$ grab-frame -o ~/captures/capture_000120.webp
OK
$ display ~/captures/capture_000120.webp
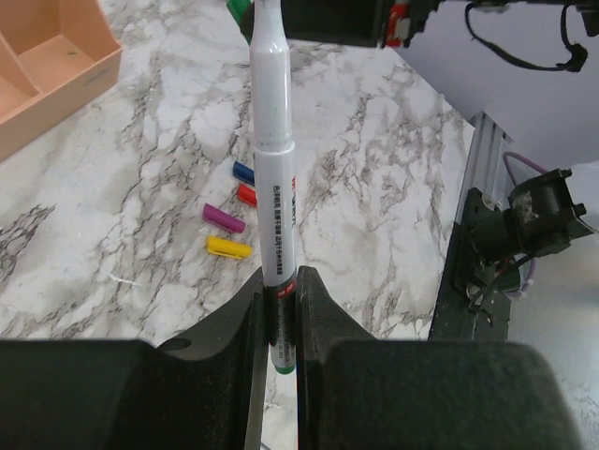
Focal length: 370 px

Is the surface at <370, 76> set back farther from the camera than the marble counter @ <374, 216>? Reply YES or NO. YES
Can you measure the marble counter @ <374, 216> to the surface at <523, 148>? 46.2 cm
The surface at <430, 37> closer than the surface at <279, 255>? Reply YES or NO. NO
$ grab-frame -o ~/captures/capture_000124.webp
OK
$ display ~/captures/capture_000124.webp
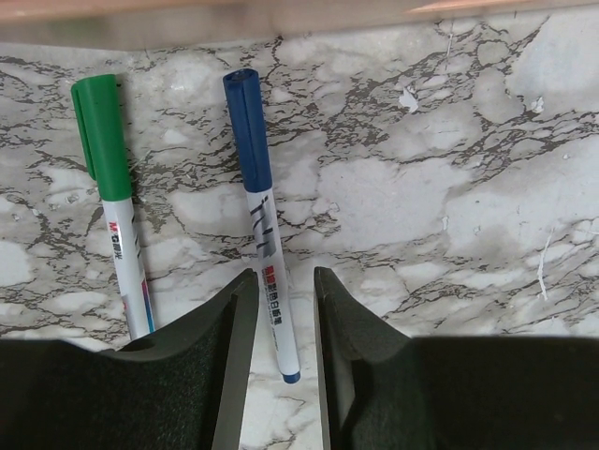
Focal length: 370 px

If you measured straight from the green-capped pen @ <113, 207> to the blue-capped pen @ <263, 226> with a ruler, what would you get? 5.4 cm
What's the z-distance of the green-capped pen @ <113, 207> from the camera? 13.1 cm
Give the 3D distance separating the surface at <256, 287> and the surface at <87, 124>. 8.0 cm
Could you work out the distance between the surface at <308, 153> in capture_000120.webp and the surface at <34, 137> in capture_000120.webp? 26.4 cm
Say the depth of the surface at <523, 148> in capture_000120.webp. 71.8 cm
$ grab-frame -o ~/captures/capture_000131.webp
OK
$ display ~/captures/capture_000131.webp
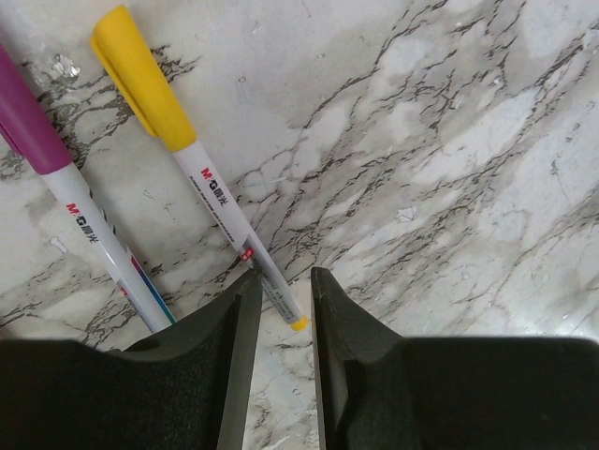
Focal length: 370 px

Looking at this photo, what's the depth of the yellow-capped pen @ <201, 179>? 12.7 cm
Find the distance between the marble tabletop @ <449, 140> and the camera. 17.1 cm
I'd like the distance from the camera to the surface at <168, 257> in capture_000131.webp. 14.5 cm
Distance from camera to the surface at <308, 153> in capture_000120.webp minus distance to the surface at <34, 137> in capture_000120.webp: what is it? 14.9 cm
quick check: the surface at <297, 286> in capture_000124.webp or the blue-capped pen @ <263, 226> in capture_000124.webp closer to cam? the blue-capped pen @ <263, 226> in capture_000124.webp
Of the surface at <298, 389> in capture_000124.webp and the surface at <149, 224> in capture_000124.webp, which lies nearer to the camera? the surface at <149, 224> in capture_000124.webp
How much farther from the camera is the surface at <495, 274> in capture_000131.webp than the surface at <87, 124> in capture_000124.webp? 10.7 cm
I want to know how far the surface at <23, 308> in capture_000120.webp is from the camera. 24.5 cm
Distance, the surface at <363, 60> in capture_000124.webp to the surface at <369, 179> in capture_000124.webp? 4.5 cm
